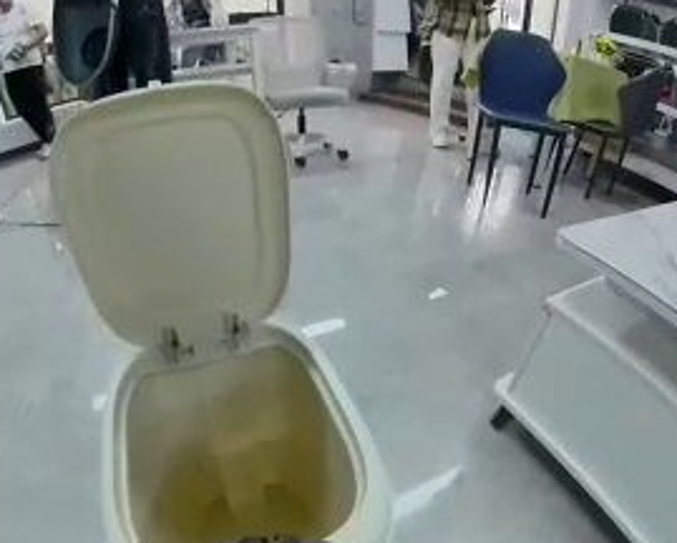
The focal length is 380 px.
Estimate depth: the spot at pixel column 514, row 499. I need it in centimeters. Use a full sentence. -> Relative to the camera, the spot at pixel column 514, row 499 sits at a depth of 62.5 cm.
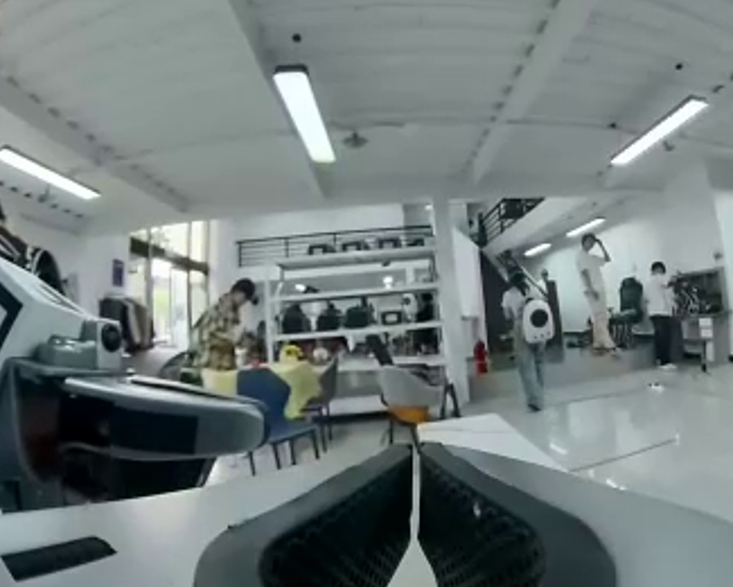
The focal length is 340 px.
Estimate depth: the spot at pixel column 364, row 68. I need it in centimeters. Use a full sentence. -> Relative to the camera, the spot at pixel column 364, row 68 sits at a depth of 224.8 cm.
